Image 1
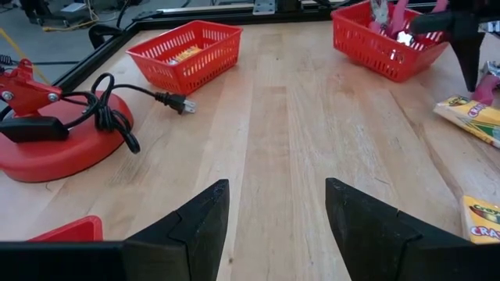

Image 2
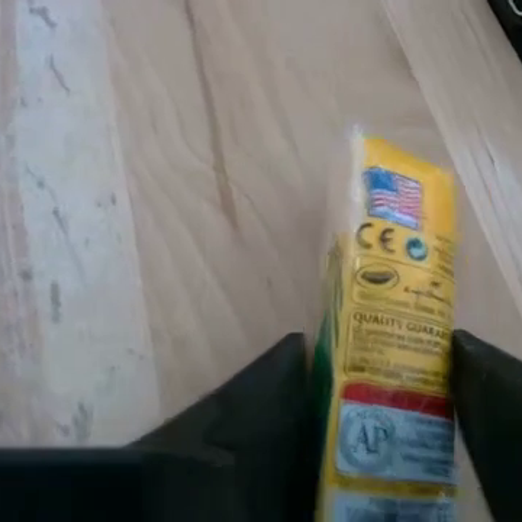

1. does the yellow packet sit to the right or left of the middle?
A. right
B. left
A.
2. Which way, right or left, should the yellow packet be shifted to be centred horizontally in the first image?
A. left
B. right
A.
